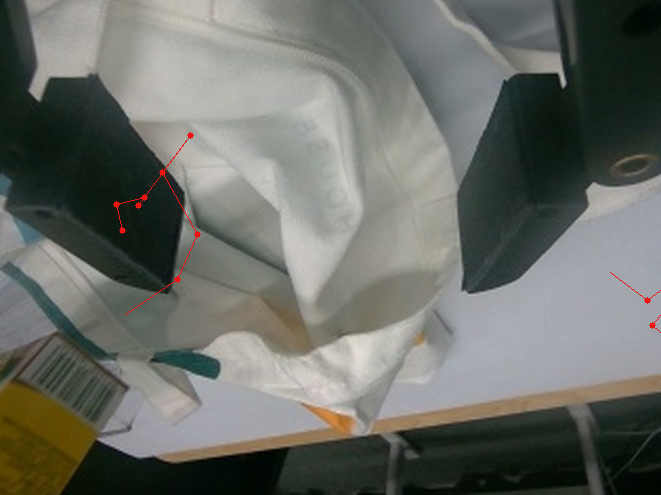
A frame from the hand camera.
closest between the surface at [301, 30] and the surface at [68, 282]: the surface at [301, 30]
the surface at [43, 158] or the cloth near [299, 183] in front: the surface at [43, 158]
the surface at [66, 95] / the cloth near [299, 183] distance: 0.12 m
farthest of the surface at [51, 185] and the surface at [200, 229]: the surface at [200, 229]
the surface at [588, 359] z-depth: 0.35 m
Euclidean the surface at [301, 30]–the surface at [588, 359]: 0.33 m
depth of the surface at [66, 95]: 0.08 m
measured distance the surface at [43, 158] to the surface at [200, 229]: 0.25 m
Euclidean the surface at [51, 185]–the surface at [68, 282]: 0.29 m
